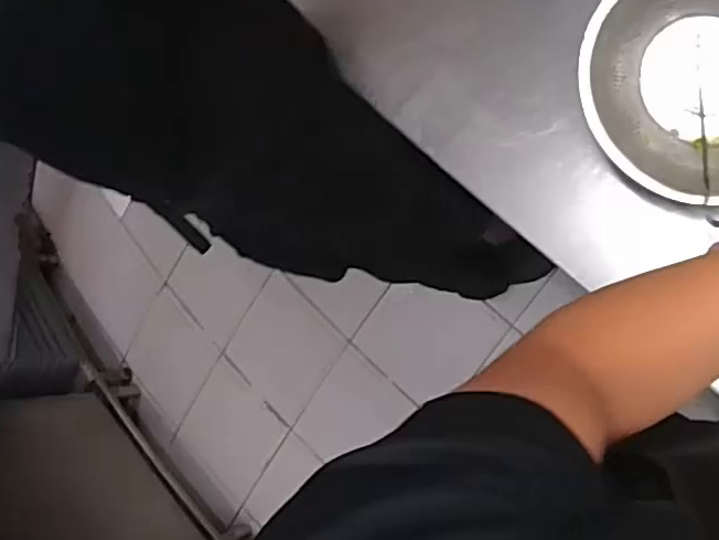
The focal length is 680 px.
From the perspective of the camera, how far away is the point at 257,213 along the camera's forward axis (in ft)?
2.593

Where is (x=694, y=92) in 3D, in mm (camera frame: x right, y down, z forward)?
(319, -178, 587)

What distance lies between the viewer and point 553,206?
0.691m

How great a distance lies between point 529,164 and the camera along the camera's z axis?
2.324ft

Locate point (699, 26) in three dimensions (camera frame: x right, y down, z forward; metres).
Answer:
(0.323, -0.248, 0.581)

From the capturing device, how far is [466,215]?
1.021 meters

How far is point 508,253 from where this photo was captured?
1226 millimetres

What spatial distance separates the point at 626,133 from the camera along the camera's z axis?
0.588 metres

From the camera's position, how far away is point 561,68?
70.2cm

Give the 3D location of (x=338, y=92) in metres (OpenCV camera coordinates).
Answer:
(-0.032, -0.193, 0.747)

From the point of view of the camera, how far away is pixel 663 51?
0.600 meters

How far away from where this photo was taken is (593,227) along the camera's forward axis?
67.0cm
